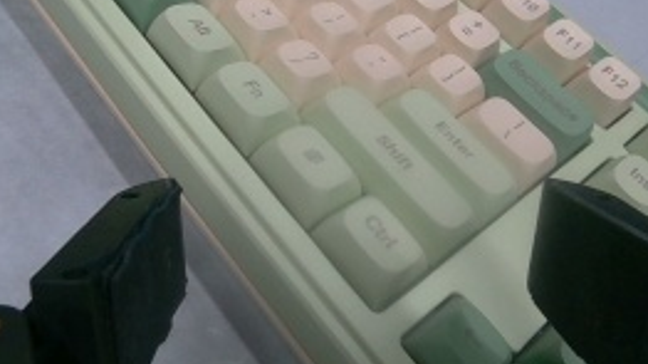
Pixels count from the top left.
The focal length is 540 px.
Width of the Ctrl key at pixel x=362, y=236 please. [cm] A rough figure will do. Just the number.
2
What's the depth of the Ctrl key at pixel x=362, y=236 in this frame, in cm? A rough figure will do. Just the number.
12
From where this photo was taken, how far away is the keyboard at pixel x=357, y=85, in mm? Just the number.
146
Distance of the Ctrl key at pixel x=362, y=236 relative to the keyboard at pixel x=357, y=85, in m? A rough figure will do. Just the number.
0.05
